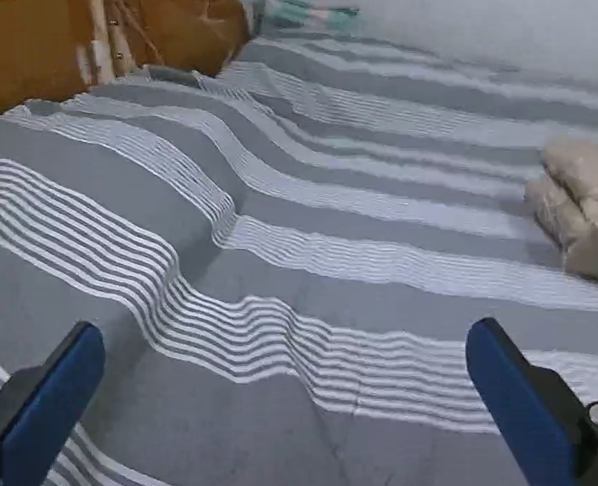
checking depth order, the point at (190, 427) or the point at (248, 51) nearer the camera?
the point at (190, 427)
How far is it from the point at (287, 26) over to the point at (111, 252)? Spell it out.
one hundred forty-nine centimetres
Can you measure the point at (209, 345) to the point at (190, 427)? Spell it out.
eight centimetres
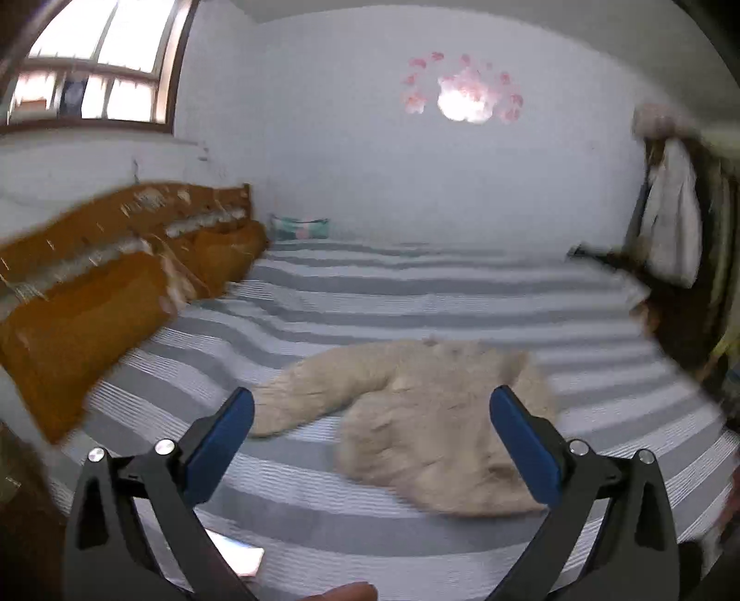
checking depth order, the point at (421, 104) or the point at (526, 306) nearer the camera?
the point at (526, 306)
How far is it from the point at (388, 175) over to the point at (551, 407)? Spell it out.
one hundred fifty-five centimetres
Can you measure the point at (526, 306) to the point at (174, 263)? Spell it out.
one hundred fifty-six centimetres
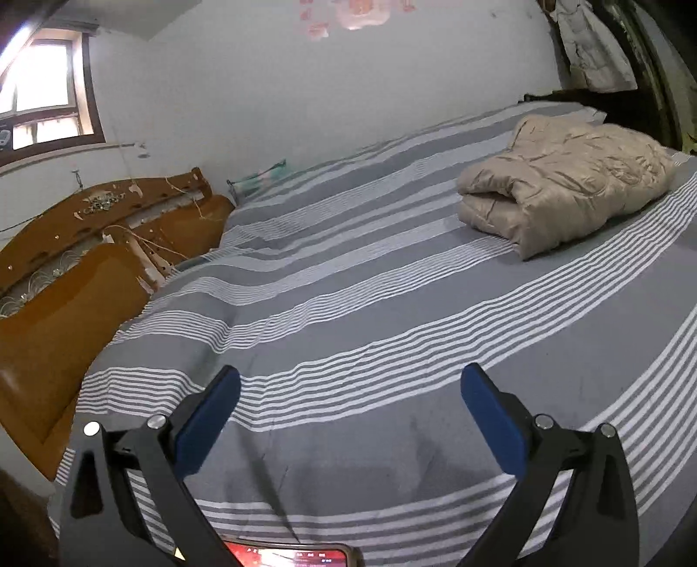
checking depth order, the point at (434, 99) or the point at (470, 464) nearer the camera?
the point at (470, 464)
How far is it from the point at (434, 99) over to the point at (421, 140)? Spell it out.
sixty-eight centimetres
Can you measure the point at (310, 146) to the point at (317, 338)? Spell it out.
one hundred forty-nine centimetres
